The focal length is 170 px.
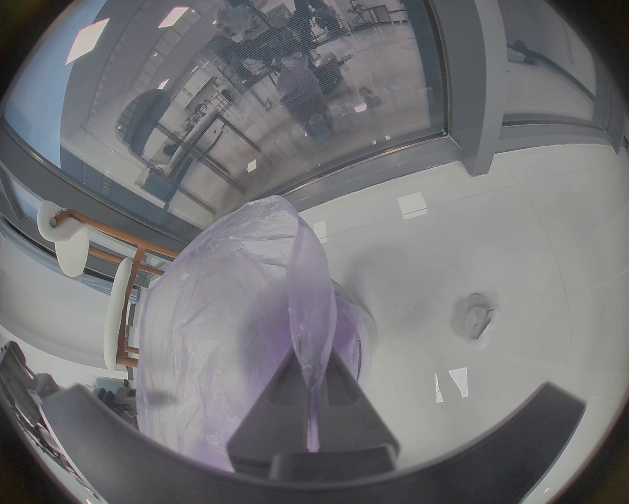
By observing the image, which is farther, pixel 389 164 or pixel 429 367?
pixel 389 164

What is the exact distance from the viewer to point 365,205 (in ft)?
1.676

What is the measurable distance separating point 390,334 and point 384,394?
0.481 ft

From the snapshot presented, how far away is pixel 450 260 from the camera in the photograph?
34.3 centimetres

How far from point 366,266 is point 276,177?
1.598 feet

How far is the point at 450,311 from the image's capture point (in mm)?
306

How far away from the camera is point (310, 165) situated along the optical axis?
582 mm

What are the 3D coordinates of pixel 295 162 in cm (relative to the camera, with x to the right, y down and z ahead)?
(-6.9, -33.2, 57.1)

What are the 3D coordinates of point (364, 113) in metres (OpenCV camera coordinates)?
(0.145, -0.407, 0.393)

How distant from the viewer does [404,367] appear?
0.310 m

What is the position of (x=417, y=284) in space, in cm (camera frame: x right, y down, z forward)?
(24.9, 7.5, 36.4)

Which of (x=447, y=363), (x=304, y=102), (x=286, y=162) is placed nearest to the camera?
(x=447, y=363)

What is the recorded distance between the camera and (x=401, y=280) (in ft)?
1.270

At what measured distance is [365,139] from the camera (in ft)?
1.563

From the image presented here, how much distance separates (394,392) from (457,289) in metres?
0.277

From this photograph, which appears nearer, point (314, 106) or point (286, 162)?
point (314, 106)

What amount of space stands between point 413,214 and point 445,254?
0.140 metres

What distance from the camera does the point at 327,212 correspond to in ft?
1.873

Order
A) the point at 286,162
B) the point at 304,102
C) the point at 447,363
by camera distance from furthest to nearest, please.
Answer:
the point at 286,162, the point at 304,102, the point at 447,363

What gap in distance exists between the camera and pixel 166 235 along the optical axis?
0.810 metres

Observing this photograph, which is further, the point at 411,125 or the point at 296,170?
the point at 296,170

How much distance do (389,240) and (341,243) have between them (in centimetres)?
14.0

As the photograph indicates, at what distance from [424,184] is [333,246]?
13.46 inches
